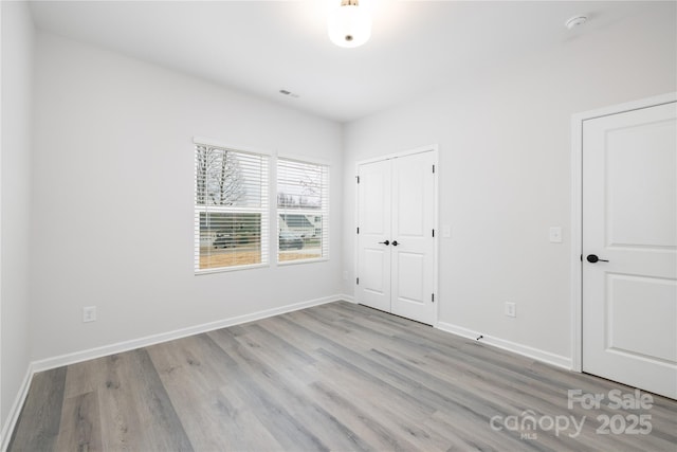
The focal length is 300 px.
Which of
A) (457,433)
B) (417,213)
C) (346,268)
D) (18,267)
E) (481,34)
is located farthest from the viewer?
(346,268)

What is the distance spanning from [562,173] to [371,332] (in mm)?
2404

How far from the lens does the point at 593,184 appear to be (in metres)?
2.45

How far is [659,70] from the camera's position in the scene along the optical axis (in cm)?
218

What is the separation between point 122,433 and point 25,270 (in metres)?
1.55

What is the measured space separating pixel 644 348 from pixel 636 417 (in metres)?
0.57

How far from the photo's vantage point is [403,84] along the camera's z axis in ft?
11.2

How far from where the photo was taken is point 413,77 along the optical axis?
10.7ft

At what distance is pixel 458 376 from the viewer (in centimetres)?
240

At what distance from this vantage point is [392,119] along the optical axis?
4.01 metres

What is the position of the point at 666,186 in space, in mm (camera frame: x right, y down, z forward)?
(2357, -281, 2150)

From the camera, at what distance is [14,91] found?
1.89m

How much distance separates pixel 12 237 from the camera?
6.28ft

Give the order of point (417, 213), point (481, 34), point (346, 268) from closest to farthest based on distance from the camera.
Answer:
point (481, 34) < point (417, 213) < point (346, 268)

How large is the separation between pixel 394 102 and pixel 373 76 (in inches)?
28.8

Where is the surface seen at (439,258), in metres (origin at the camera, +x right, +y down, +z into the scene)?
(1.18, 0.38, 3.50)

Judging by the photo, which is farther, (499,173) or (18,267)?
(499,173)

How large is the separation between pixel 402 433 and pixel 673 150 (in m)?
2.69

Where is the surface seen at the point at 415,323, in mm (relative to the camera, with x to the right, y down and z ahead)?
(943, 1196, 3684)

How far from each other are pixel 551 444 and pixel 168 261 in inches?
134

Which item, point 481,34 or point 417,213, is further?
point 417,213

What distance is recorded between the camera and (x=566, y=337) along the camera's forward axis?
2588 mm

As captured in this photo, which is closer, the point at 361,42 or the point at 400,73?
the point at 361,42
